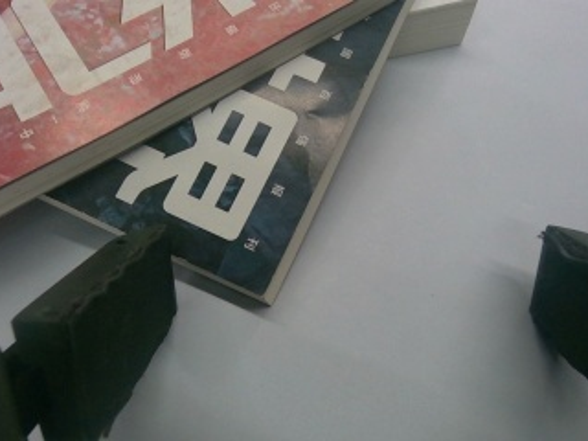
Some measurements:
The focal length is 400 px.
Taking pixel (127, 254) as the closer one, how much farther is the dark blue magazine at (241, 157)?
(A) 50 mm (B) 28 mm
(B)
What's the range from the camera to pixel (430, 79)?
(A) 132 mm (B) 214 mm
(A)
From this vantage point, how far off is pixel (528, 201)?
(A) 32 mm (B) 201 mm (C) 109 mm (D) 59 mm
(C)
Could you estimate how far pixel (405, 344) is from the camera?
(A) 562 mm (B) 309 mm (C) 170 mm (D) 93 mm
(D)
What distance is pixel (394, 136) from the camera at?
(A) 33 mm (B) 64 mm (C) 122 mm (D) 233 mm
(C)
